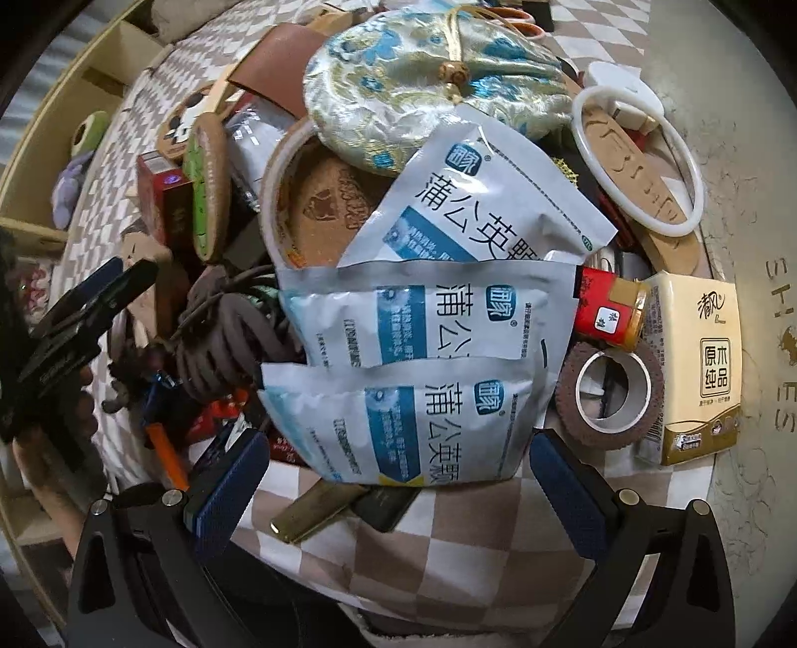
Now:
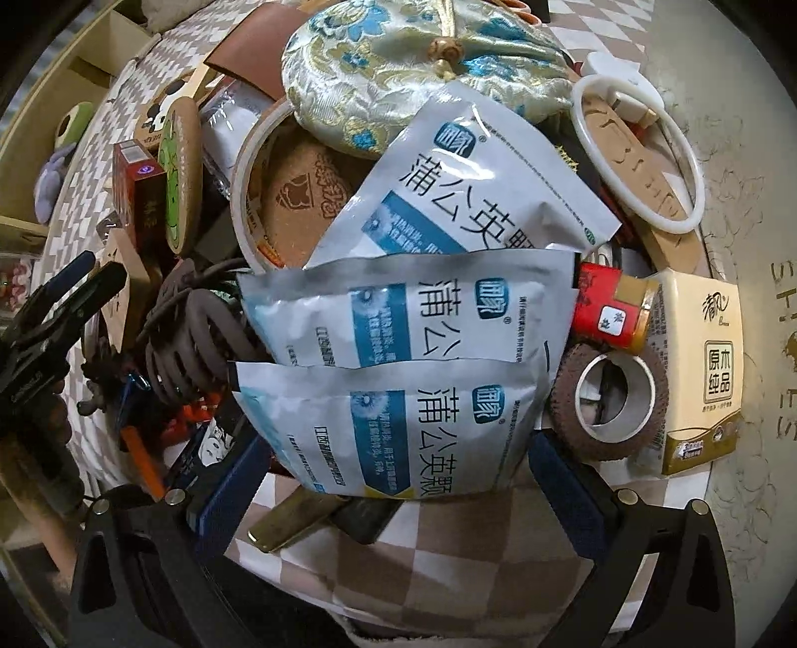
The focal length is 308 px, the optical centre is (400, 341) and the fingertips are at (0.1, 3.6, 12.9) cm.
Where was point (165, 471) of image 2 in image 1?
[190, 467]
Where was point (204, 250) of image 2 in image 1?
[233, 258]
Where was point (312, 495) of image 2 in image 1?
[332, 485]
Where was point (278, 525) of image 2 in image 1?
[298, 516]
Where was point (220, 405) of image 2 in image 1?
[248, 402]
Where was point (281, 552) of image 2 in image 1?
[301, 543]
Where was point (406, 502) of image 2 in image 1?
[423, 491]
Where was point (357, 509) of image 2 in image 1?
[376, 498]
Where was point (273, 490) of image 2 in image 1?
[297, 482]
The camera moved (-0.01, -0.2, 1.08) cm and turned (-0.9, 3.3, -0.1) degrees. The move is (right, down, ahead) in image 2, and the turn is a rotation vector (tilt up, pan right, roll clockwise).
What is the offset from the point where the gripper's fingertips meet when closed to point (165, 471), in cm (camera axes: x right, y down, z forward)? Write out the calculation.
Match in image 1: (190, 467)
Lens distortion: too large to triangulate
Depth by eye ≈ 15.5 cm
Right of the camera ≈ -16.6 cm
Down from the camera ≈ 9.2 cm
Offset = (right, down, depth) − fingertips = (-16.6, 9.2, 15.5) − (0.1, 3.6, 12.9) = (-16.7, 5.6, 2.6) cm
Between the fingers? no
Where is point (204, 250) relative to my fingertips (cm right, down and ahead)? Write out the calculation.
Match in image 1: (233, 258)
Lens distortion: too large to triangulate
Depth by eye ≈ 12.7 cm
Right of the camera ≈ -9.9 cm
Down from the camera ≈ -4.6 cm
Offset = (right, down, depth) − fingertips = (-9.9, -4.6, 12.7) − (0.1, 3.6, 12.9) = (-10.0, -8.2, -0.2) cm
Between the fingers? no
